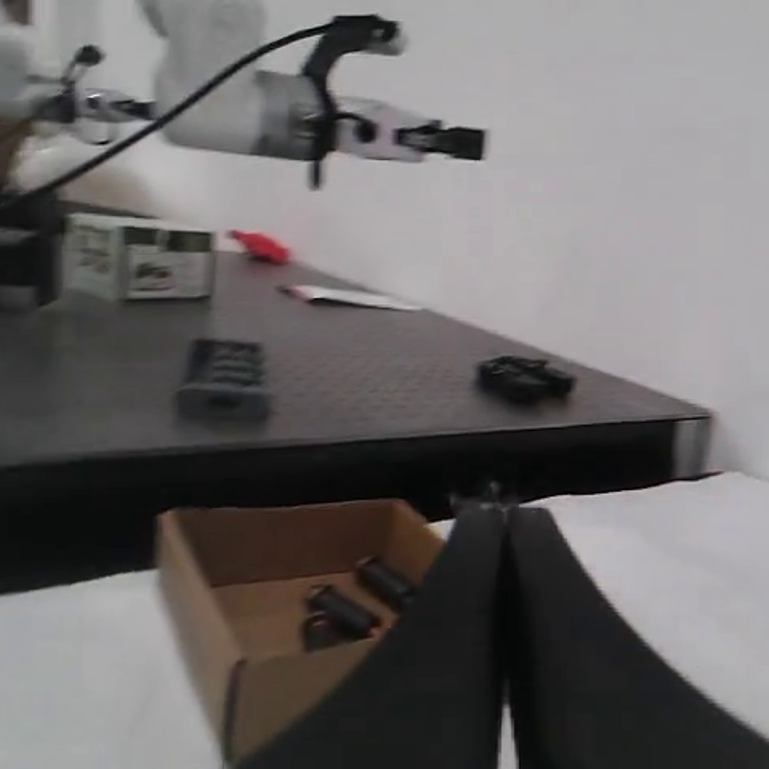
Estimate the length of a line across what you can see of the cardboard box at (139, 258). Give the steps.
Real size: about 9.8 cm
Opposite edges: (136, 299), (143, 221)
Size in pixels = sqrt((143 - 136)^2 + (299 - 221)^2) = 78 px
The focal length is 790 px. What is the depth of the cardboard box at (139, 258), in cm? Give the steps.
Depth = focal length * real size / size in pixels = 790 * 9.8 / 78 = 99.3 cm
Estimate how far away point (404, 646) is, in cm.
7.9
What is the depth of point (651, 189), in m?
1.009
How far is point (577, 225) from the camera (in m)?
1.111
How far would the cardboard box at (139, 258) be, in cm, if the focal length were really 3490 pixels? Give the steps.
Depth = focal length * real size / size in pixels = 3490 * 9.8 / 78 = 438.5 cm
